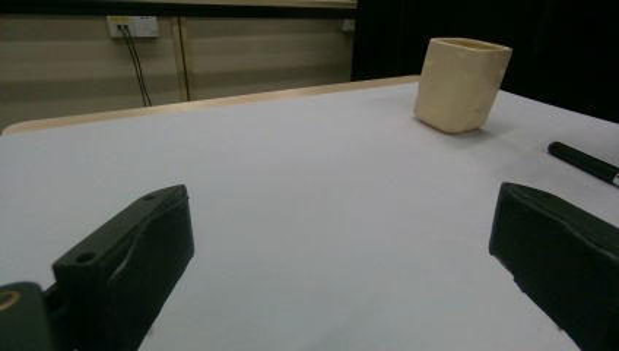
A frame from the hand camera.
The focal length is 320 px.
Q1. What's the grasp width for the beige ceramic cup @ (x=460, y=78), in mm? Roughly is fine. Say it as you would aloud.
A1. Ninety-six millimetres.

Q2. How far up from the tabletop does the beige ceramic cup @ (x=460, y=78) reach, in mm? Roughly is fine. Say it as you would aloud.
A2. One hundred six millimetres.

